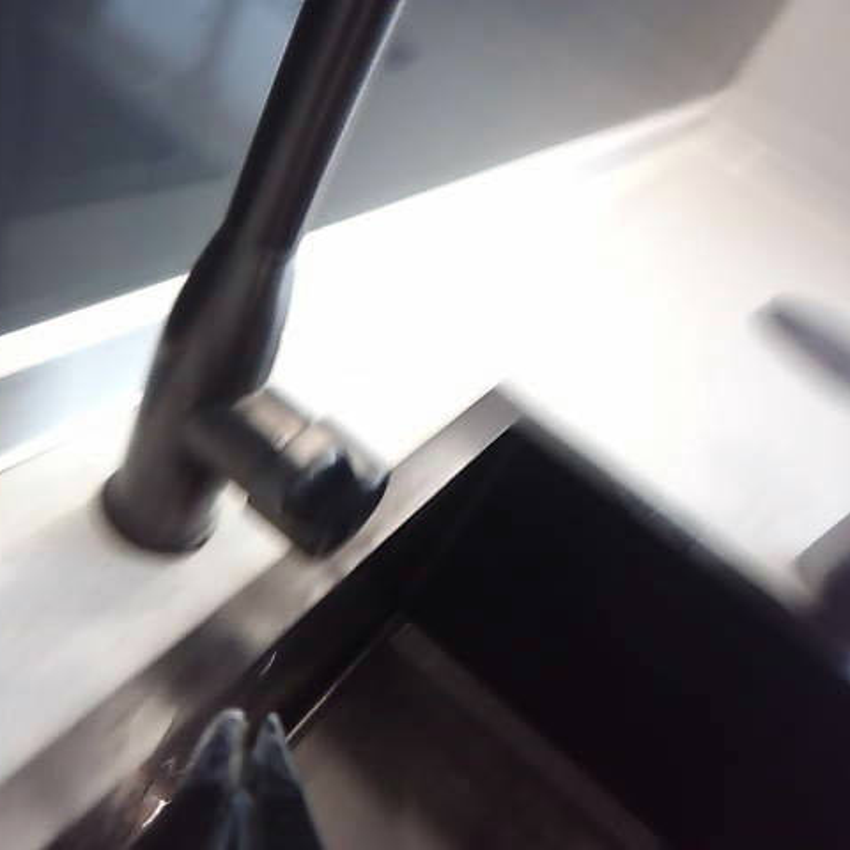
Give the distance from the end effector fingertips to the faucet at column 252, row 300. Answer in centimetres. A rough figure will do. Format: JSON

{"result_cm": 17}

